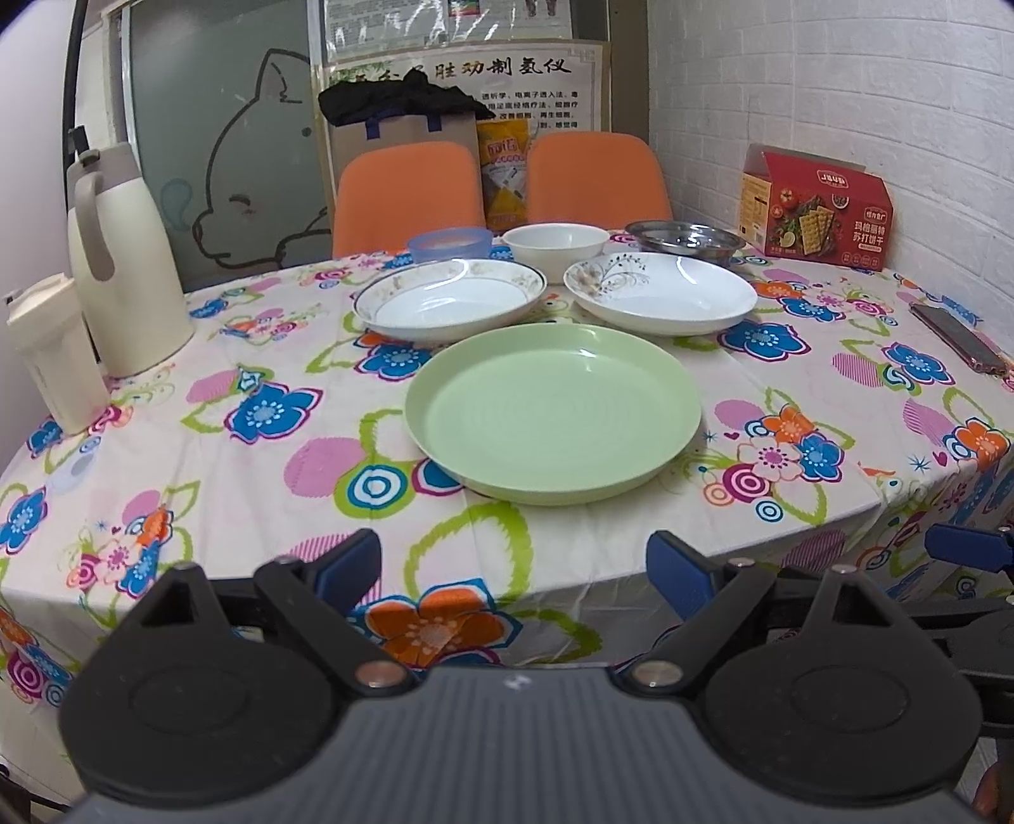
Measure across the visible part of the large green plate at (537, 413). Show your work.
Real size ≈ 17.6 cm
Edge pixels: (405, 414), (700, 414)
Apparent size = 700 − 405 = 295 px
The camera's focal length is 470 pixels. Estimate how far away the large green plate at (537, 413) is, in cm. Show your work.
Depth = focal length × real size ÷ apparent size = 470 × 17.6 ÷ 295 = 28.0 cm
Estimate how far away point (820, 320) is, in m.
0.409
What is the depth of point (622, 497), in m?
0.237
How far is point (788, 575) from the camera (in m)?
0.093
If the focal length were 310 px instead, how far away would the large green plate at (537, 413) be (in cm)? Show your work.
Depth = focal length × real size ÷ apparent size = 310 × 17.6 ÷ 295 = 18.5 cm
